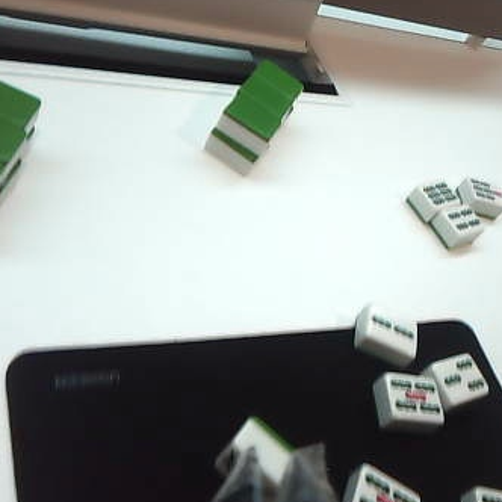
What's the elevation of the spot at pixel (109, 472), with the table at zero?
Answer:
0.0 cm
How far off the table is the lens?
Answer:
37.6 cm
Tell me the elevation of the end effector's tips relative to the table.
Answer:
28.9 cm
